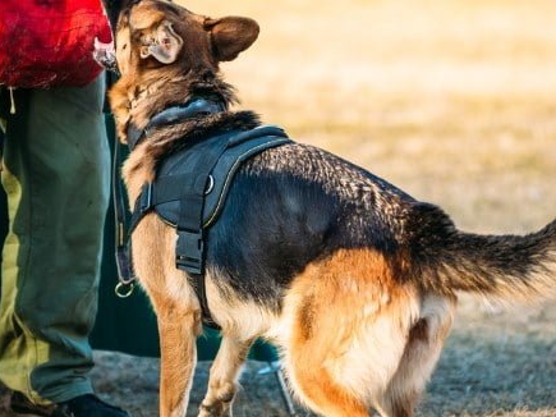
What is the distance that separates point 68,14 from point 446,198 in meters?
8.30

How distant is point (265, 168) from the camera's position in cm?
896

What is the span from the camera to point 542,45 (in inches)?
1106

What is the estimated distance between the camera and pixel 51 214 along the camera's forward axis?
10246 millimetres

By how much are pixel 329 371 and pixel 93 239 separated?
2044 millimetres

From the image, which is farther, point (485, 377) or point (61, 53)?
point (485, 377)

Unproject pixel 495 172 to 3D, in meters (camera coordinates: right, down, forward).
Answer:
(1.37, -0.23, 18.87)

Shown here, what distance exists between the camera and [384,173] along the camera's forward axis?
18607 mm

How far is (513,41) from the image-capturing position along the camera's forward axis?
28.5 metres

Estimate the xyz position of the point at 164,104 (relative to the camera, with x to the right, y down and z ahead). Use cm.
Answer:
(-36, -33, 950)

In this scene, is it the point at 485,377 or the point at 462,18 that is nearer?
the point at 485,377

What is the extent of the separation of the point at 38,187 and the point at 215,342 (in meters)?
1.39

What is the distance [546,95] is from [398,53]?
3949 millimetres

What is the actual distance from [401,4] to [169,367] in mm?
22961

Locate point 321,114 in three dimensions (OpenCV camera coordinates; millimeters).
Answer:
(325, -702, 22350)

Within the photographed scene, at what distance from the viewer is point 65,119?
10.1 meters

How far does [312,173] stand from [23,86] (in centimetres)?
123

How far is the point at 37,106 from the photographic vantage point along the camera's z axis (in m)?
10.1

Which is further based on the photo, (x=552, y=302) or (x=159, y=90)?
(x=552, y=302)

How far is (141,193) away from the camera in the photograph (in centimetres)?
936

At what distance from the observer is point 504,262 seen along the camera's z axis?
8.37 m

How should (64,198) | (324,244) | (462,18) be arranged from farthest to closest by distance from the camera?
(462,18)
(64,198)
(324,244)

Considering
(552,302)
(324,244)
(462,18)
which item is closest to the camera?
(324,244)
